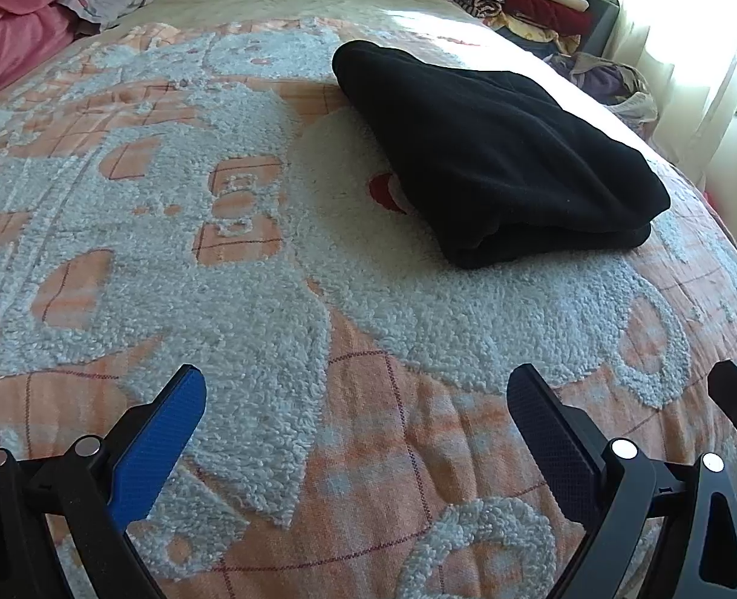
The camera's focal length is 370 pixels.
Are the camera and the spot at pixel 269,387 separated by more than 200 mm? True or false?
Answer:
False
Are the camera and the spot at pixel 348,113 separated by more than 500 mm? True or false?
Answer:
False
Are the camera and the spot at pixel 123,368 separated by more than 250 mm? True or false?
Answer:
False
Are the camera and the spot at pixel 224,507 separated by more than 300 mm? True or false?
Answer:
False
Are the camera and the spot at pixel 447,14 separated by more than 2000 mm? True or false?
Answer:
False
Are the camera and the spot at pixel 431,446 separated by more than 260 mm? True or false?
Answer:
False
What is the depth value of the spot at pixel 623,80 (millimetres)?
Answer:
1072 mm
